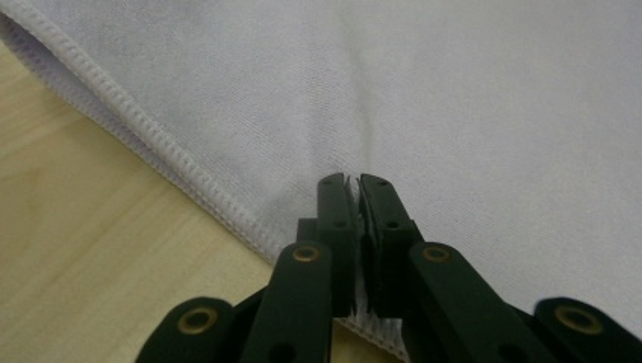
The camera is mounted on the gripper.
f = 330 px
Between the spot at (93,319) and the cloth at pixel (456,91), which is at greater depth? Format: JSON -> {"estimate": "cloth at pixel (456,91)"}
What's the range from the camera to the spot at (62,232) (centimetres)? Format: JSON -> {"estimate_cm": 10.6}
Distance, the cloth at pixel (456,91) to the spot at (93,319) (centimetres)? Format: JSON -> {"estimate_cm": 18.8}
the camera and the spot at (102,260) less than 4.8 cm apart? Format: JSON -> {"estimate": false}
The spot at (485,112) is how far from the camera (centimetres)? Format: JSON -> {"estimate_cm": 17.9}
